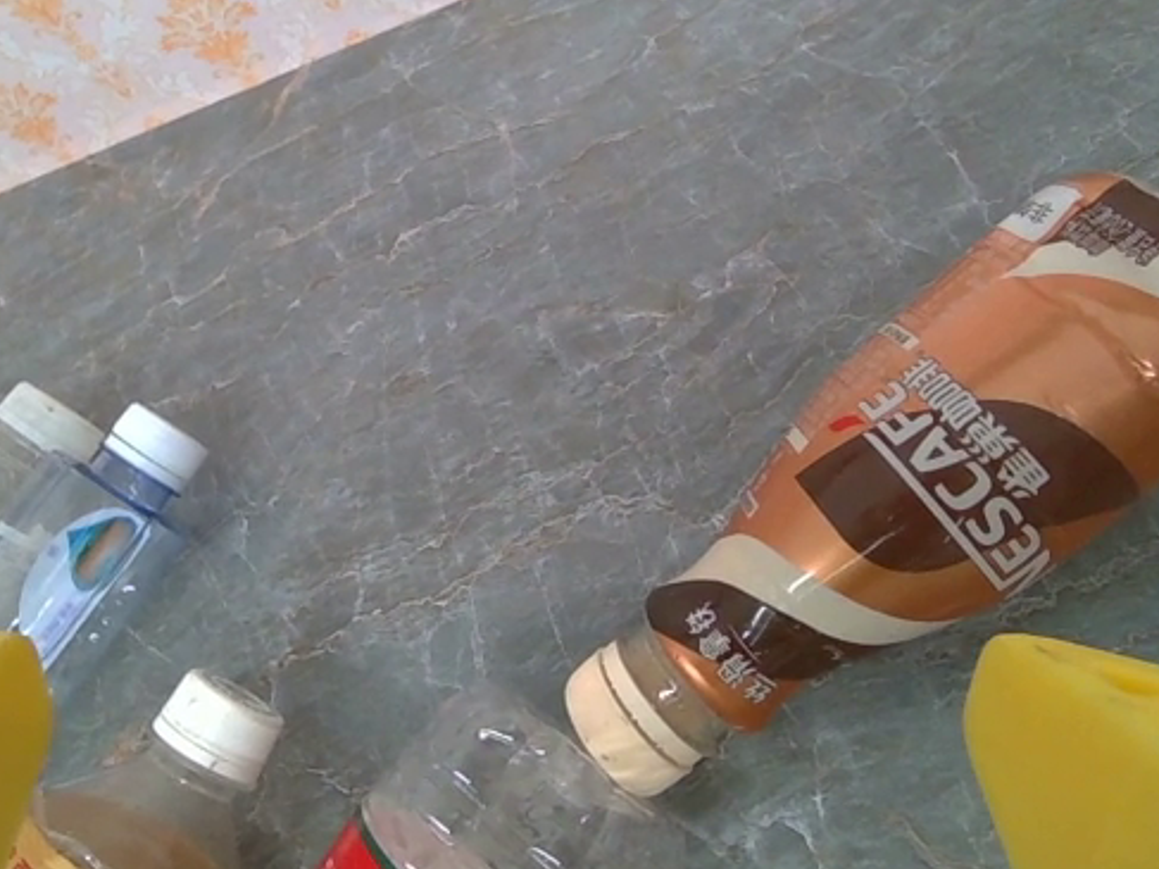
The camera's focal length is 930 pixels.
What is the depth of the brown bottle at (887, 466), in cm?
18.0
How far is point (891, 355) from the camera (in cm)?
19.5
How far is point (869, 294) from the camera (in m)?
0.27
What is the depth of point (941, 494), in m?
0.18
